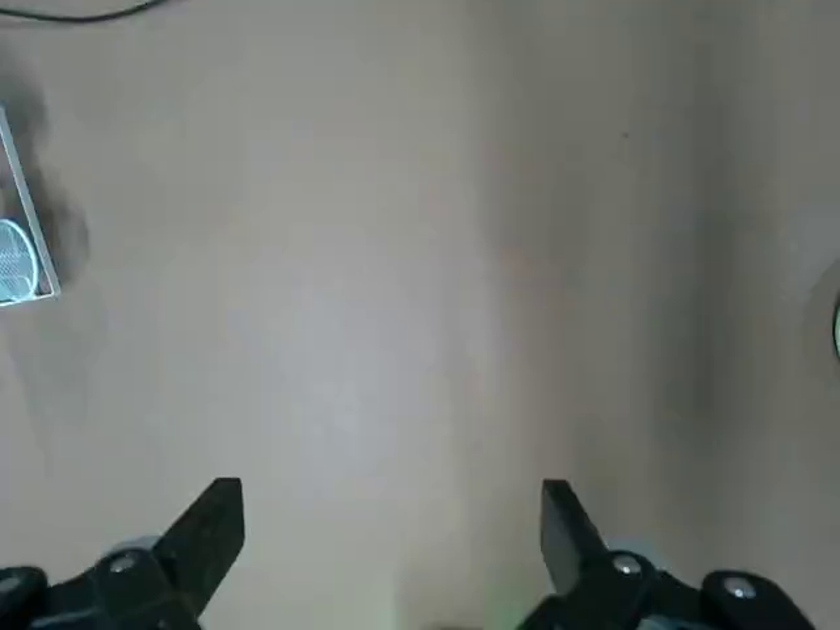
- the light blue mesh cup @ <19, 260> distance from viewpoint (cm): 59.5
